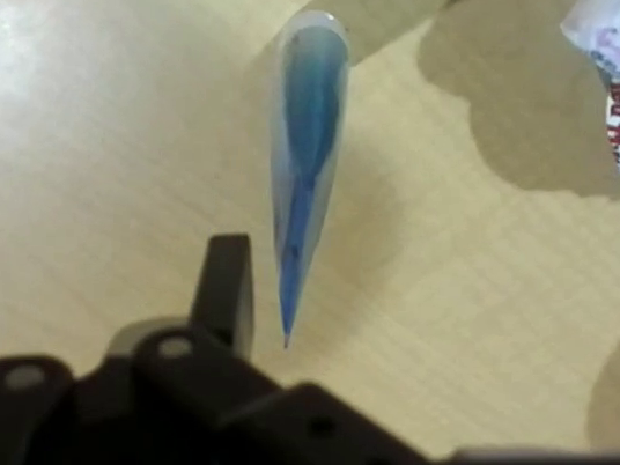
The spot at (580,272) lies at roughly 16 inches from the camera.
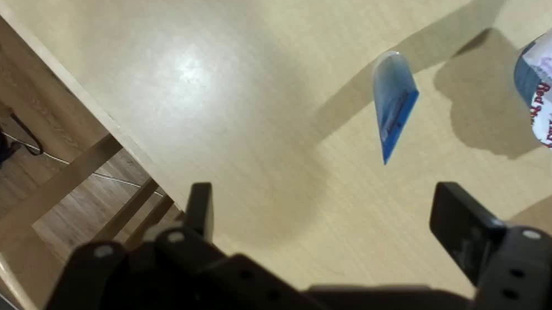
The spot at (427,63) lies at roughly 15 inches from the camera.
